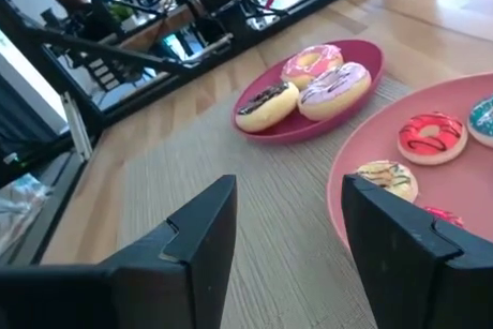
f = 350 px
Lining my fingers up with the large donut @ (x=432, y=136) takes a sideways move of 12 centimeters to the right.
From the end effector fingertips to the tiny orange donut @ (x=320, y=59) it is 35 centimeters.
The along-axis distance from the fingertips to the large donut @ (x=432, y=136) works out to 15 centimeters.
